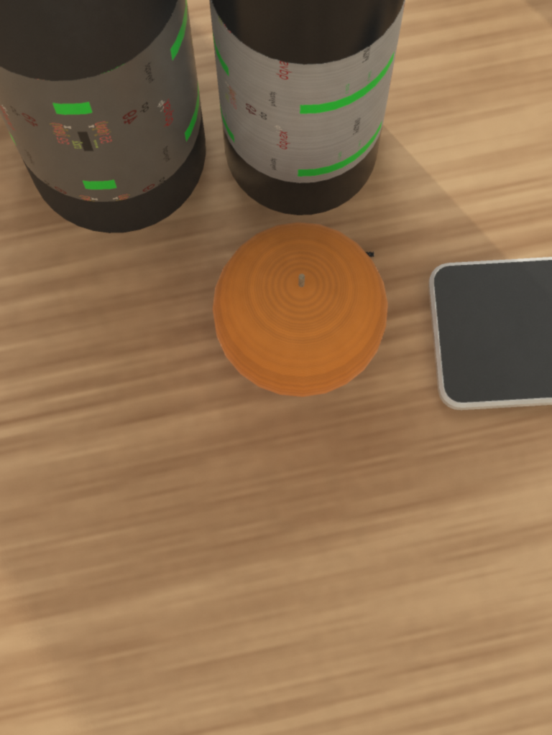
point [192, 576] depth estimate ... 56.0 cm
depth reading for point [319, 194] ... 58.1 cm
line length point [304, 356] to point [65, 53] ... 16.2 cm
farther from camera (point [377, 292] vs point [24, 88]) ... point [377, 292]
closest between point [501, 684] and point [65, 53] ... point [65, 53]
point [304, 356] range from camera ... 52.2 cm
